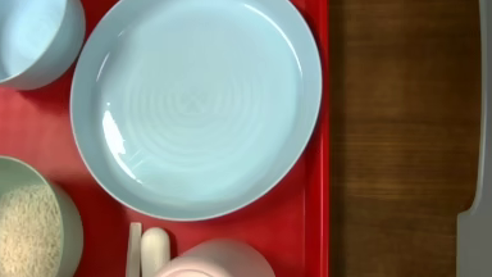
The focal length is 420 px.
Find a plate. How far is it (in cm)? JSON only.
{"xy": [196, 89], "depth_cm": 31.4}
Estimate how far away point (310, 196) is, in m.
0.283
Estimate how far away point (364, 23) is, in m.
0.297
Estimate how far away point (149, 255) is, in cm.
29.8
